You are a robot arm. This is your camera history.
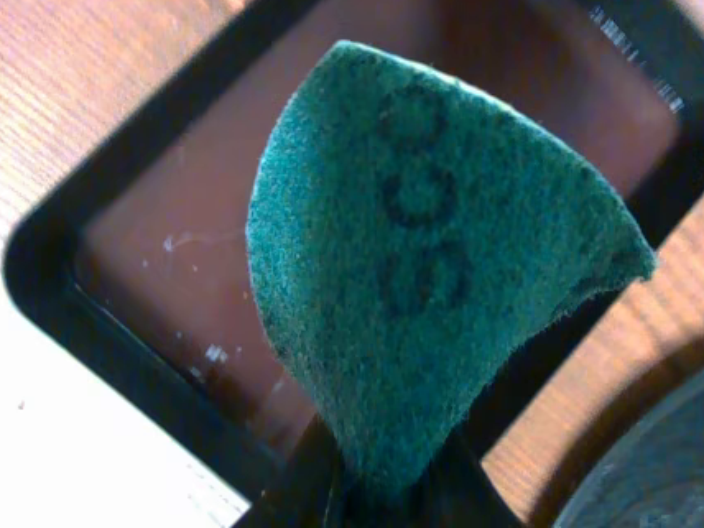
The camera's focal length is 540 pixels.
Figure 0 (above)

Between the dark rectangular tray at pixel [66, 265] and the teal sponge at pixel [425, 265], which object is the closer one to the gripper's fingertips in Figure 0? teal sponge
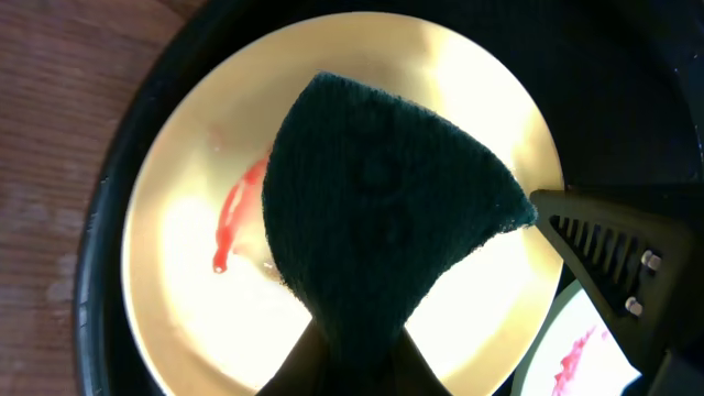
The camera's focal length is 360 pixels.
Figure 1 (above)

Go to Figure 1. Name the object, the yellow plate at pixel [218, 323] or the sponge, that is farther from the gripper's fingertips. yellow plate
